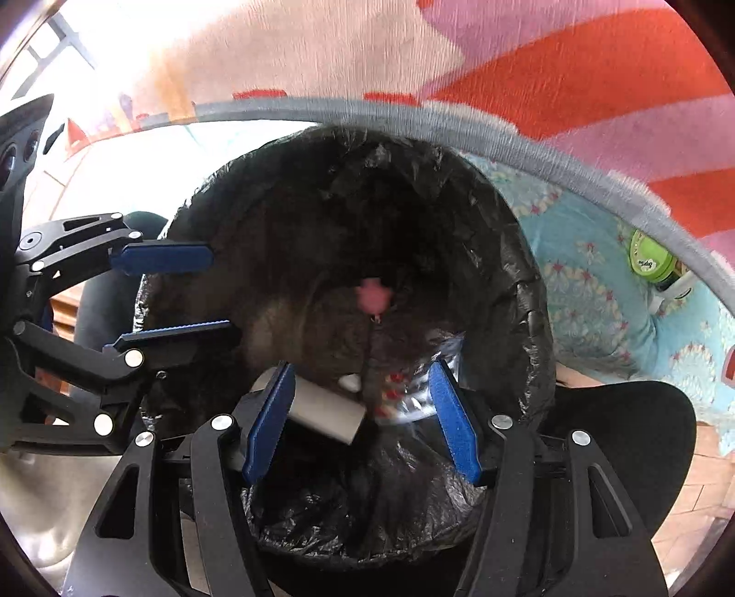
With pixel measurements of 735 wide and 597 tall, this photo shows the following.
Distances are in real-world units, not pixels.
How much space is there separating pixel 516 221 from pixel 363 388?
0.200 m

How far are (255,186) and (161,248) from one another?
7.0cm

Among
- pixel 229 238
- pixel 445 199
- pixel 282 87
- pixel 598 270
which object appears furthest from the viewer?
pixel 598 270

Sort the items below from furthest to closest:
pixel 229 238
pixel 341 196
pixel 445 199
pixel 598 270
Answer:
pixel 598 270, pixel 229 238, pixel 341 196, pixel 445 199

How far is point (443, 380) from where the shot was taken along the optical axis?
0.331 ft

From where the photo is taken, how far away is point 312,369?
26.5 centimetres

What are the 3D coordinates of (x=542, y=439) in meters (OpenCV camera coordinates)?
(0.053, 0.042, 0.066)

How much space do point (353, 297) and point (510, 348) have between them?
0.605ft

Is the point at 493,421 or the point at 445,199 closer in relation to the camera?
the point at 493,421

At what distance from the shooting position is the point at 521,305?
0.097 m

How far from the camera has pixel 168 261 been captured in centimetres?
12.4

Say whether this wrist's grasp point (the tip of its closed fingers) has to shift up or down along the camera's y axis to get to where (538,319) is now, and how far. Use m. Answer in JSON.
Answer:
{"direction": "up", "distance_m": 0.029}

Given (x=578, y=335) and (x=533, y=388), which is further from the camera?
(x=578, y=335)

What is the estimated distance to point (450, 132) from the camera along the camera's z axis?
6.2 centimetres

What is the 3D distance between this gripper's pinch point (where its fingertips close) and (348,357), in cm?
13.9

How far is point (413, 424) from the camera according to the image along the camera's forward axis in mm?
207

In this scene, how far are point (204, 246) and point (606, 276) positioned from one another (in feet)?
1.176

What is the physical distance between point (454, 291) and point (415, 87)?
0.142 metres

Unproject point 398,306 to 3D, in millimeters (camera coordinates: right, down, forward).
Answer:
(30, 5, 261)

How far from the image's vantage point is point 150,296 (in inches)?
5.75

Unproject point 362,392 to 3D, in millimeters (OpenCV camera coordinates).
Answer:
(-4, 85, 251)

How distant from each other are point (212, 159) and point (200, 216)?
1.138 ft

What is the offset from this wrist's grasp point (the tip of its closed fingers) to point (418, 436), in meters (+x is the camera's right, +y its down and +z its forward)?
(0.036, 0.061, 0.054)

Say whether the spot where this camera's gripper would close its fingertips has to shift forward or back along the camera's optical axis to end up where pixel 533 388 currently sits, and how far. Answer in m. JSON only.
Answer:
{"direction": "back", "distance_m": 0.040}

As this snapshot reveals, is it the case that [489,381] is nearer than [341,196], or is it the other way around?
[489,381]

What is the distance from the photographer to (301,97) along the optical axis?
0.069 meters

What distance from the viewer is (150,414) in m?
0.132
